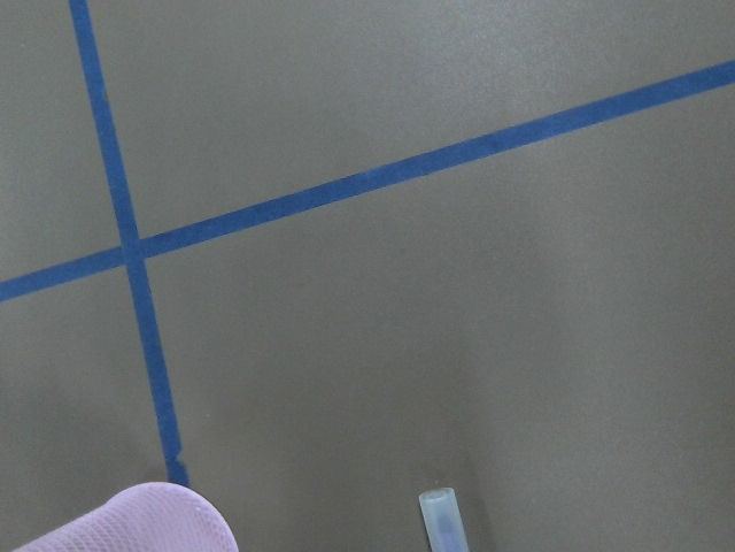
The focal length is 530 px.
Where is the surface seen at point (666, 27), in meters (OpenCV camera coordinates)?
(0.135, -0.111, 0.238)

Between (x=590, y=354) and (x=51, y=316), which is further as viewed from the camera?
(x=51, y=316)

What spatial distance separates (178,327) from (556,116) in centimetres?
20.5

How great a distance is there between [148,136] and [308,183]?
0.292 feet

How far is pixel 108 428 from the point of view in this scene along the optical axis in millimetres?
262

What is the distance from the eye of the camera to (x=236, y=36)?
0.883ft

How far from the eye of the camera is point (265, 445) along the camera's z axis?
250mm

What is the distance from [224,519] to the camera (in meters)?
0.250

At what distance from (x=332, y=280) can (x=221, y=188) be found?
2.89 inches

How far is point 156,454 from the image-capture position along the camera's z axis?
257 mm

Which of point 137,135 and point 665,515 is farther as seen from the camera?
point 137,135

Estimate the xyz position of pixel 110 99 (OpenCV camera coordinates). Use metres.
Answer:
(-0.134, -0.091, 0.277)

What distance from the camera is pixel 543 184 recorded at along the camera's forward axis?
0.240 m

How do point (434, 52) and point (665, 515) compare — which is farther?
point (434, 52)

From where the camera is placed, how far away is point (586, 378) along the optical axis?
0.231 metres

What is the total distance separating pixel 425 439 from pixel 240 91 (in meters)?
0.191

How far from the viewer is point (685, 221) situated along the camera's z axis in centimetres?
23.0

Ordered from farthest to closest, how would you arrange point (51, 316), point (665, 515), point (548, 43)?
point (51, 316) > point (548, 43) > point (665, 515)

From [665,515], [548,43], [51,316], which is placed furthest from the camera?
[51,316]

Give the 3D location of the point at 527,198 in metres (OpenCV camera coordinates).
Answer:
(0.073, -0.034, 0.241)

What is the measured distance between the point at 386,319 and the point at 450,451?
0.065m

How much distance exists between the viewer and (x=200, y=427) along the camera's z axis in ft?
0.837
